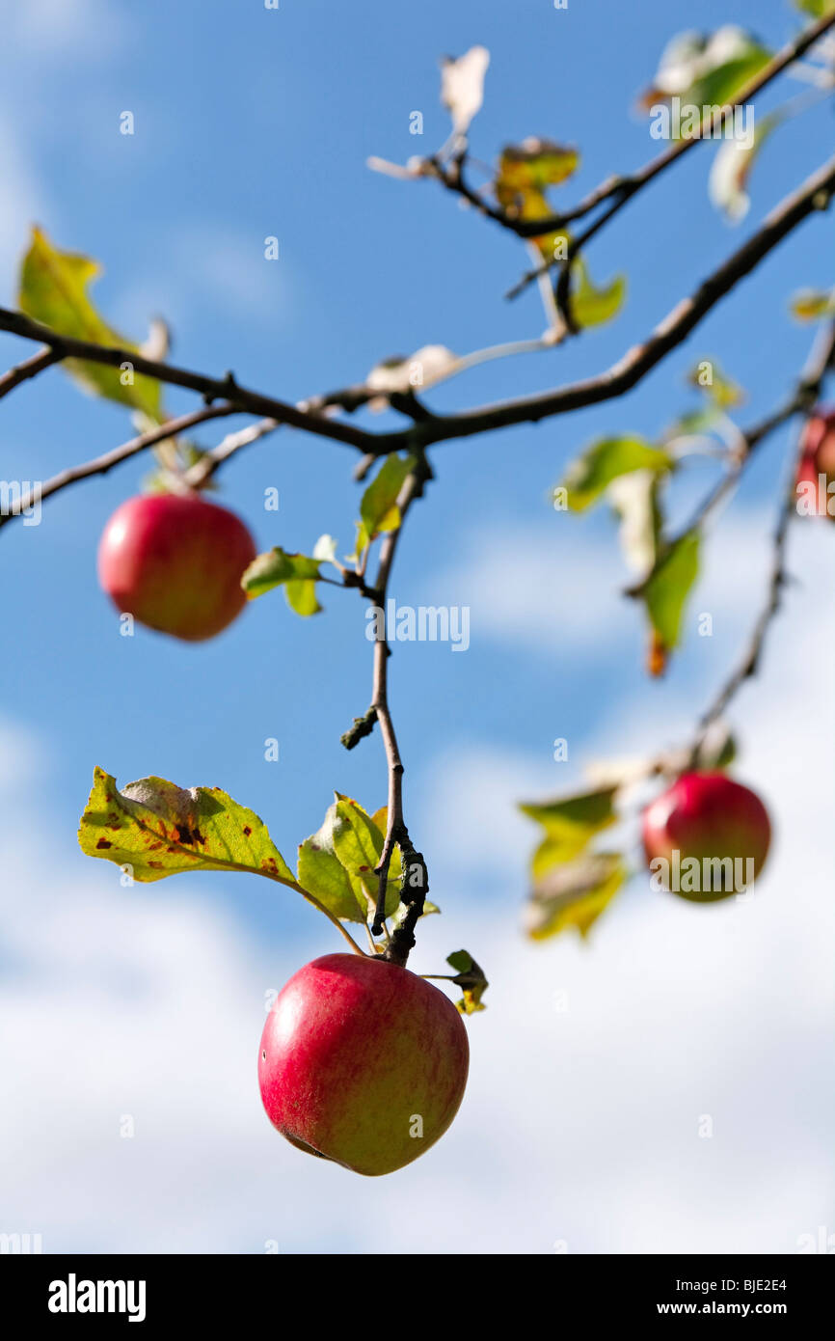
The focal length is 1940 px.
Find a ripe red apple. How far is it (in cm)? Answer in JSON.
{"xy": [363, 1062], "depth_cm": 63.8}
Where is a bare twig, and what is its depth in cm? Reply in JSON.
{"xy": [384, 703], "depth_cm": 63.5}
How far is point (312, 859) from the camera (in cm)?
66.9
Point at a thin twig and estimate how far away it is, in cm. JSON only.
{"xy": [227, 451], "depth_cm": 83.5}
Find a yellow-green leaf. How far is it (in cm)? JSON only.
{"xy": [177, 831], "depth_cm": 64.5}
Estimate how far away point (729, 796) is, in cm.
93.7
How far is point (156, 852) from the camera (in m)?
0.648
